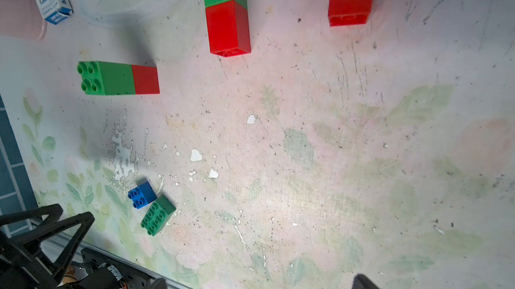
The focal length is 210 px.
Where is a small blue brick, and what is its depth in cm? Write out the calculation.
Pixel: (143, 196)
Opposite edges: (132, 201), (152, 190)
Size in the image = √((152 − 132)² + (201 − 190)²) = 23 px
Actual size ≈ 3.8 cm
Distance from the camera = focal length × actual size ÷ size in the image = 210 × 3.8 ÷ 23 = 34.7 cm
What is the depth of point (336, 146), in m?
0.23
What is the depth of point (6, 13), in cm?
29.1
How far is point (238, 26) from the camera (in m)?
0.21
